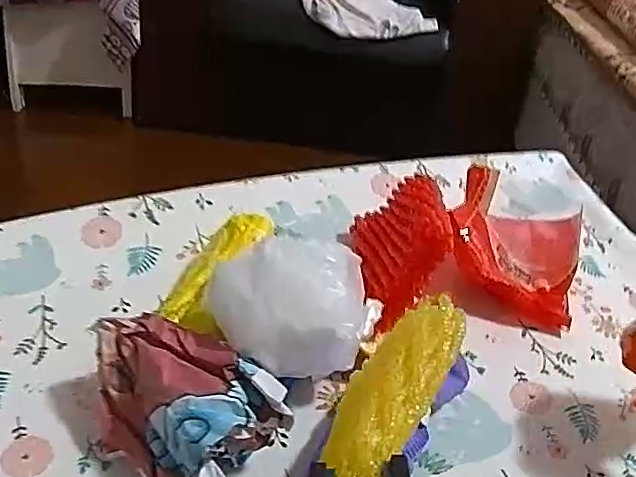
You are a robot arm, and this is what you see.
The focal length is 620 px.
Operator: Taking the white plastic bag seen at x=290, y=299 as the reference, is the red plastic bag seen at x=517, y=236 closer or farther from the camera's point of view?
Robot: farther
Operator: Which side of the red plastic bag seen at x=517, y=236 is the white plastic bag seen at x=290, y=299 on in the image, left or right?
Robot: left
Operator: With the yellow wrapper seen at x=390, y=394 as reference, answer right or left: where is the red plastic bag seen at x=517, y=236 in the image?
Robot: right
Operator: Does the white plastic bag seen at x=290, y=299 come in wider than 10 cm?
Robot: nope
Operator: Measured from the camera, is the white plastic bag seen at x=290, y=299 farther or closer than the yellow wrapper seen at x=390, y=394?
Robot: farther
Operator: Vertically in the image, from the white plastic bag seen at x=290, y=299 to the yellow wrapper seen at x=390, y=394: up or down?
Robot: down
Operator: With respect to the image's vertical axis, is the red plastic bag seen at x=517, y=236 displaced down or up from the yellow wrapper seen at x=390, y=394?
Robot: up
